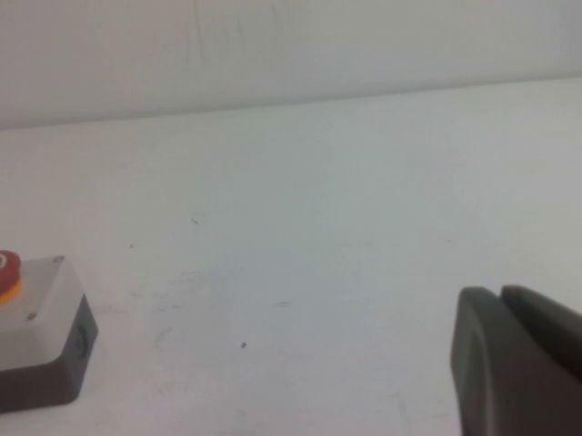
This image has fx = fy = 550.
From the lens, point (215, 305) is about 16 inches away.
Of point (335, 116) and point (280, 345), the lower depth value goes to point (280, 345).
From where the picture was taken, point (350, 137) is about 25 inches away.
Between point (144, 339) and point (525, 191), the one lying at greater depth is point (525, 191).
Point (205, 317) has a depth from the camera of 15 inches.
